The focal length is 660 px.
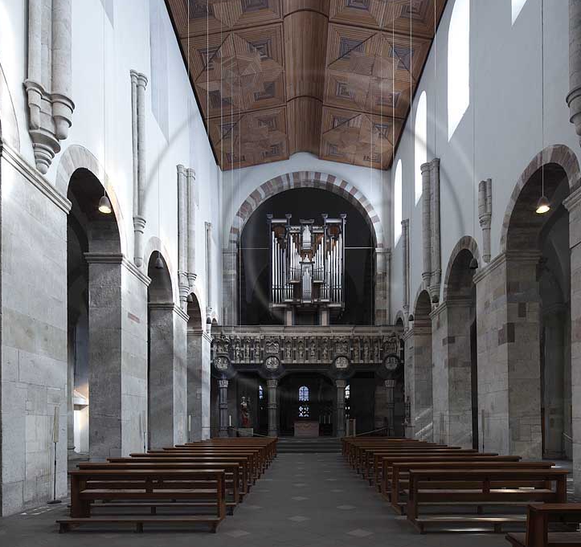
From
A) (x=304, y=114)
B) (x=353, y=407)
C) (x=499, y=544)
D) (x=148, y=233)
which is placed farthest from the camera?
(x=353, y=407)

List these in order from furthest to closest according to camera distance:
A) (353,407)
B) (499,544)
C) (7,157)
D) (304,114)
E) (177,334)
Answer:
(353,407) > (304,114) > (177,334) > (7,157) > (499,544)

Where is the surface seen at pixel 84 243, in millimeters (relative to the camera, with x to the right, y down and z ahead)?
(-5369, -785, 17426)

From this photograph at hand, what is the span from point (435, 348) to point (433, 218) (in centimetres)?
337

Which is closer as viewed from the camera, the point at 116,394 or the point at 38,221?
the point at 38,221

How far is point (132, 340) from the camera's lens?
495 inches

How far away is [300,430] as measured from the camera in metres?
23.8

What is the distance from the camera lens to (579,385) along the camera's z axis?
27.5ft

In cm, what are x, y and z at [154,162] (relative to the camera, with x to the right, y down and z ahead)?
(-310, -254, 1512)

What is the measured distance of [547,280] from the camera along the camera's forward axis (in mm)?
18007

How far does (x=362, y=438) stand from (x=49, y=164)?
499 inches

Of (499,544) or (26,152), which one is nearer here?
(499,544)

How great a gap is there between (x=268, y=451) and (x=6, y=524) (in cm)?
857

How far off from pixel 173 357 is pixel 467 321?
7226mm

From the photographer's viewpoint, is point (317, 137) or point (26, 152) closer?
point (26, 152)

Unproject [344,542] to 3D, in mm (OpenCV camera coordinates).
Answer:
(474, 2356, 5858)

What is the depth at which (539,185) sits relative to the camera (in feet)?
34.3

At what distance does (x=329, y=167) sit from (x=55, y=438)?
833 inches

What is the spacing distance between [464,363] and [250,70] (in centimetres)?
1096

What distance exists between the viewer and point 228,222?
27.6m

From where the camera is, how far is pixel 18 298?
7566mm

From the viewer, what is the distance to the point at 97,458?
11.5 meters

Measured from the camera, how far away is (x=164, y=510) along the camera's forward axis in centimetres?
768
